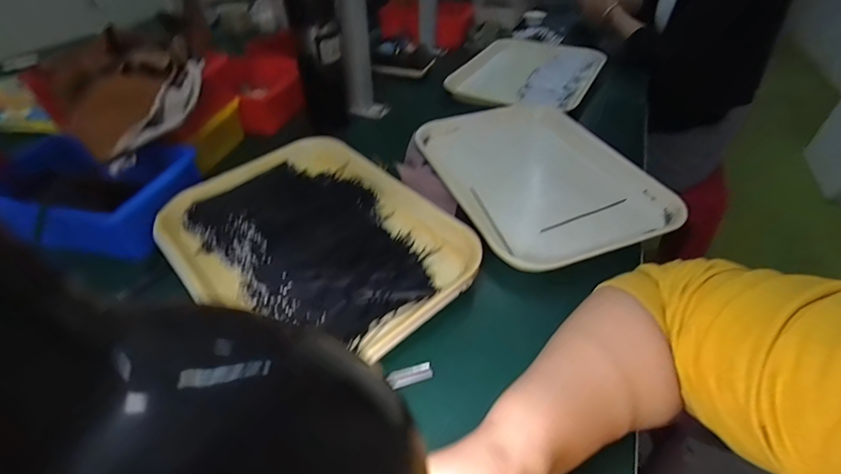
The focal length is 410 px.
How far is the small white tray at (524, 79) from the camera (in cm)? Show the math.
Edges: (455, 70), (595, 79)
Physical size ≈ 25.7 cm
Apparent size = √((595 − 455)² + (79 − 70)²) = 140 px
Depth = focal length × physical size / apparent size = 410 × 25.7 / 140 = 75.3 cm
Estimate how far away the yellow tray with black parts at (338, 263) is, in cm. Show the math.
Edges: (178, 193), (401, 343)
Physical size ≈ 27.1 cm
Apparent size = √((401 − 178)² + (343 − 193)²) = 269 px
Depth = focal length × physical size / apparent size = 410 × 27.1 / 269 = 41.3 cm
